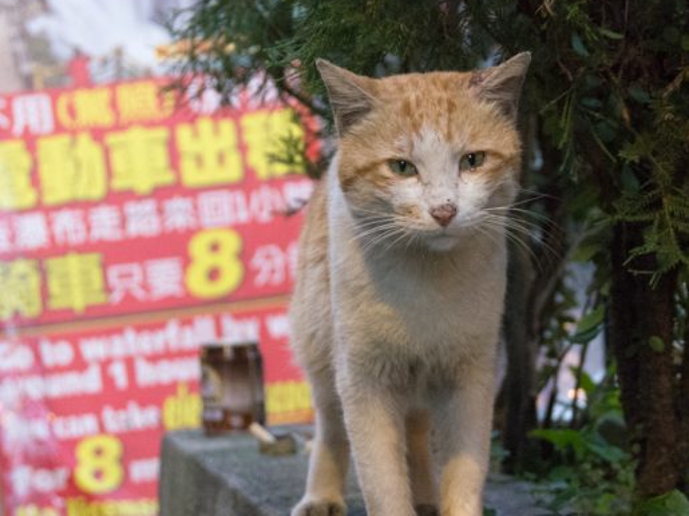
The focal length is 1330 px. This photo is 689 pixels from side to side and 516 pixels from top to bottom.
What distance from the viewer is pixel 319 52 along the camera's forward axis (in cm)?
254

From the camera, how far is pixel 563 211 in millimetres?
3426

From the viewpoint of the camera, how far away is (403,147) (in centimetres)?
235

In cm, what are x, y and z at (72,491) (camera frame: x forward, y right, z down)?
(487, -99, 85)

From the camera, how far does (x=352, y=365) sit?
8.36ft

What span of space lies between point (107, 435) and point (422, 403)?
8.26 feet

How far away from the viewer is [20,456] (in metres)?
4.84

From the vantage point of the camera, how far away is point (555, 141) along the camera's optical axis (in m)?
2.75

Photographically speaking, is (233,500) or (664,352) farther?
(233,500)

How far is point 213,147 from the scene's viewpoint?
497cm

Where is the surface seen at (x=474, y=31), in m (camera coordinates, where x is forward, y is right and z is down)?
(2.75, 0.27, -0.47)

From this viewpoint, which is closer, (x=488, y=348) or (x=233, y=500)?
(x=488, y=348)

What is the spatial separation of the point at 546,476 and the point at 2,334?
2.28 m

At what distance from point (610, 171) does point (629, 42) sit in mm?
251

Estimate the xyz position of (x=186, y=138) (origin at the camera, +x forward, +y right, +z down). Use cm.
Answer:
(496, -58, -44)

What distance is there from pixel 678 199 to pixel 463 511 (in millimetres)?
694

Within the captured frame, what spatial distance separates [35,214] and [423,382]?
8.57ft

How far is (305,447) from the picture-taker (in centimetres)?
379

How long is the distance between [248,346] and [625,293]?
5.56 feet

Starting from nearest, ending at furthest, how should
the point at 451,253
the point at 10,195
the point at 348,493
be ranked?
the point at 451,253 < the point at 348,493 < the point at 10,195

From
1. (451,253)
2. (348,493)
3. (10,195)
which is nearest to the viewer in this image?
(451,253)

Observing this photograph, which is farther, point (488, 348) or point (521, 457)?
point (521, 457)

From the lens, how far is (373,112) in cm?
243
